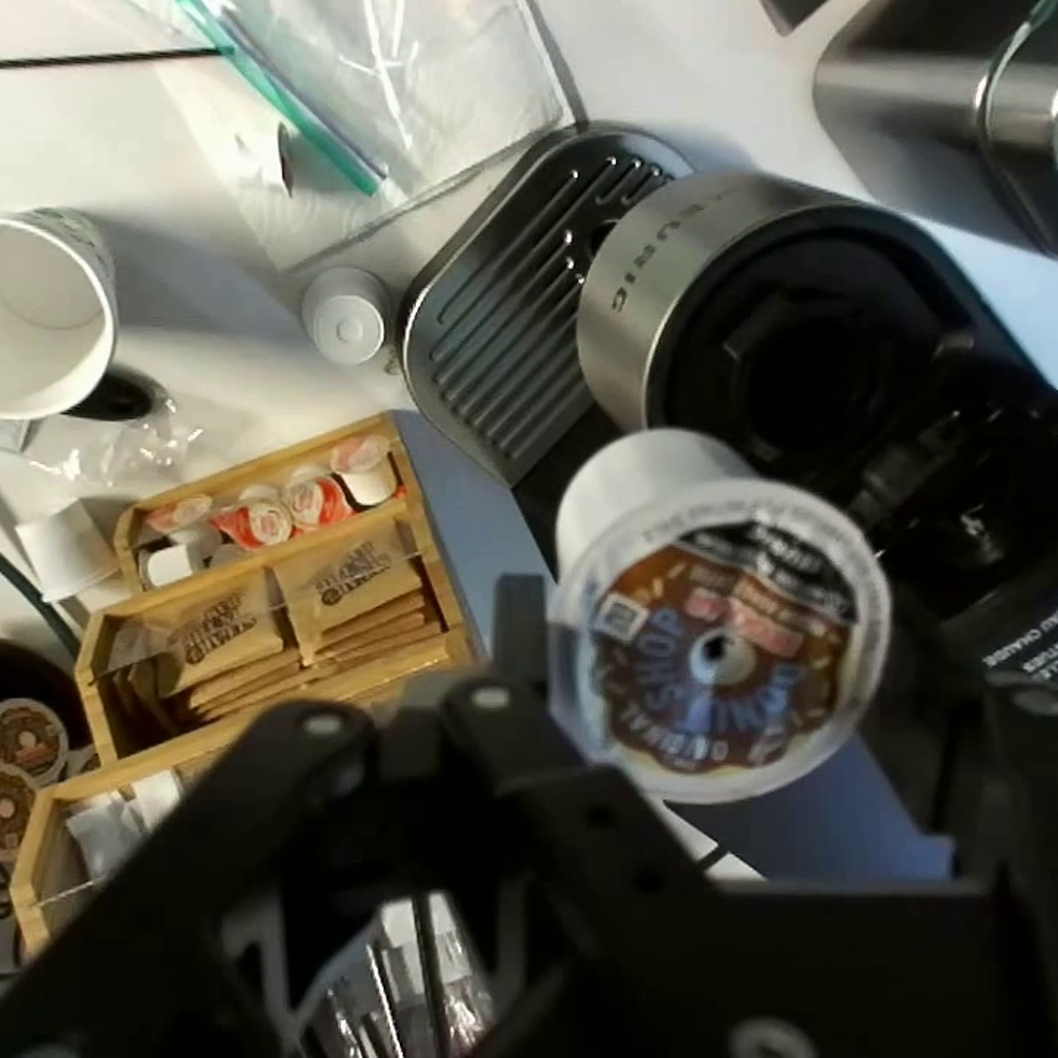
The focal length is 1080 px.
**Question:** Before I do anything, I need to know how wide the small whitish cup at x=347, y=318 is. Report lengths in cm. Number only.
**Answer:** 4.5

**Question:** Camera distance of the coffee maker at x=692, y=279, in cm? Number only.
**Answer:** 33.9

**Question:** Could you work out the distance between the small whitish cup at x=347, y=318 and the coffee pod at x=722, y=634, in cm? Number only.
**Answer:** 45.1

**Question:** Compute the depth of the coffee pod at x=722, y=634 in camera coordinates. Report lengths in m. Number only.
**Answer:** 0.152

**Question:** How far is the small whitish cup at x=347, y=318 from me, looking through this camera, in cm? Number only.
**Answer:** 56.9

